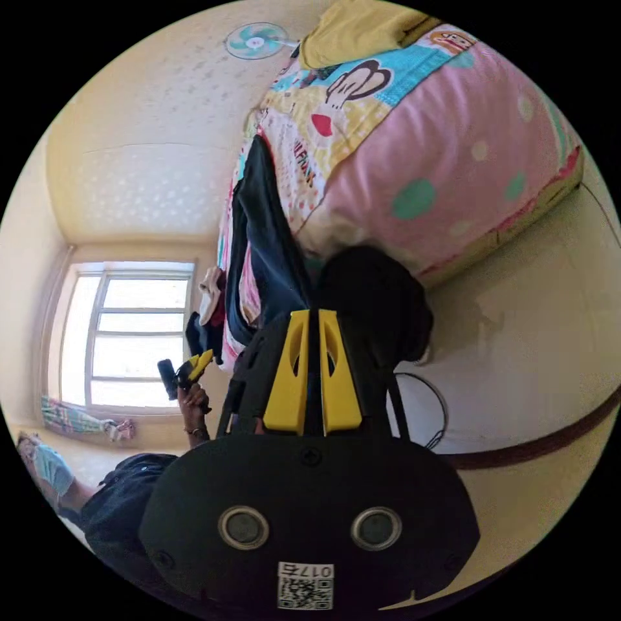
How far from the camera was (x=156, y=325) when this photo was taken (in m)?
1.829

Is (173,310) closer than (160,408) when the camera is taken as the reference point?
No

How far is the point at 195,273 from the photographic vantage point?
2071 mm

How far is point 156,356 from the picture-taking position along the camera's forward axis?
1.726 meters

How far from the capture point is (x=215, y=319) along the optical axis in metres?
1.060

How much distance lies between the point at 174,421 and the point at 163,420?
0.120 meters

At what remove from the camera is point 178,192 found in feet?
4.535

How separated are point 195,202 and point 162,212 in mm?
471

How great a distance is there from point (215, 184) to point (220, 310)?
150.1 centimetres

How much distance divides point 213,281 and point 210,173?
132.8 cm

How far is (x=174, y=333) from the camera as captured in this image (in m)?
1.909

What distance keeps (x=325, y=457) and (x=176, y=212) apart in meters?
2.586

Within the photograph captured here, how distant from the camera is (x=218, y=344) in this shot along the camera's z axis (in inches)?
45.79

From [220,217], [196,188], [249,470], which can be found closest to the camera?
[249,470]

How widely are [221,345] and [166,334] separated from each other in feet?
4.424

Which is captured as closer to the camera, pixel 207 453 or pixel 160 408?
pixel 207 453

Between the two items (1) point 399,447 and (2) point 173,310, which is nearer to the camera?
(1) point 399,447

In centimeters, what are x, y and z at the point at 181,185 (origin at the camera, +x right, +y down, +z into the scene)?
(-135.4, -141.0, 132.0)

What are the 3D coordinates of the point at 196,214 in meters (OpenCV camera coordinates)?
(-1.371, -1.264, 1.739)

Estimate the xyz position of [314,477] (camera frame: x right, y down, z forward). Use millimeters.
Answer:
(1, 45, 40)

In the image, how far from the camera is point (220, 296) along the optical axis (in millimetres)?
1013

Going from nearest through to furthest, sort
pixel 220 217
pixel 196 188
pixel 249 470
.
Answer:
pixel 249 470
pixel 196 188
pixel 220 217

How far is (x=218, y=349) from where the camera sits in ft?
3.834
